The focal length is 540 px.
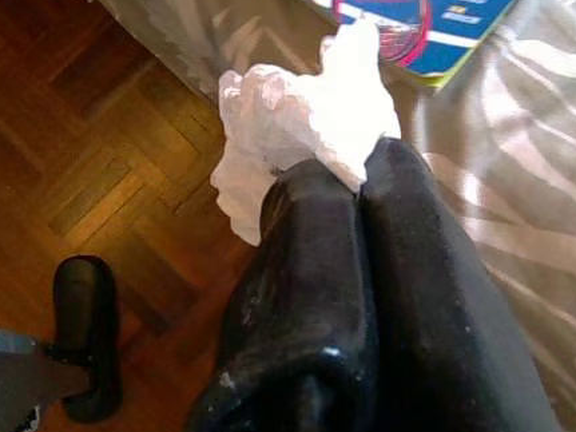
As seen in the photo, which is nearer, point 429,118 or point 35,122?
point 429,118

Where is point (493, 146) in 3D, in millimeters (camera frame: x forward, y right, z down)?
(247, 98, -33)

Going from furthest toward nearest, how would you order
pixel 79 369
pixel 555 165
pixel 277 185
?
pixel 79 369 > pixel 555 165 > pixel 277 185

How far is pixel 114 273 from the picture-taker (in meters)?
0.726

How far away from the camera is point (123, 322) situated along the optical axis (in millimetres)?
719

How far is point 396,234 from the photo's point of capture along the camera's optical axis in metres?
0.062

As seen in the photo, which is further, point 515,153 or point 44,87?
point 44,87

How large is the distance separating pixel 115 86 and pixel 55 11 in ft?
0.436

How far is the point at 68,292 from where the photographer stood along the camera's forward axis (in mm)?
699

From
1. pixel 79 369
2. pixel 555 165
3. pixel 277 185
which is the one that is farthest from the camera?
pixel 79 369

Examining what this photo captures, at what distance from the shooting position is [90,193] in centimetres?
73.4

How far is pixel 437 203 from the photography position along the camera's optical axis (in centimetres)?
6.7

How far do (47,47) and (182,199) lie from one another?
279 millimetres

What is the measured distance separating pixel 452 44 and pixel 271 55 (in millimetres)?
91

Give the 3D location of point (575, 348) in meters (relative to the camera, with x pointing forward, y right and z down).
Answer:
(0.271, 0.153, 0.070)

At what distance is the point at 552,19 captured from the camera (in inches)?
9.28

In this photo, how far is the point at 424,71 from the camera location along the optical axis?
22.9 centimetres

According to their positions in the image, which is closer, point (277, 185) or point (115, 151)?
point (277, 185)

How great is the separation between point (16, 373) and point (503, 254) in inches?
16.71

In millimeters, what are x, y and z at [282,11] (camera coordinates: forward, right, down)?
(253, -2, -97)

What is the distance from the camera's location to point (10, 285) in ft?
2.442

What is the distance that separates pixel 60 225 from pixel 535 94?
0.652 meters

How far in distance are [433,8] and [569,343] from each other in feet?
0.608
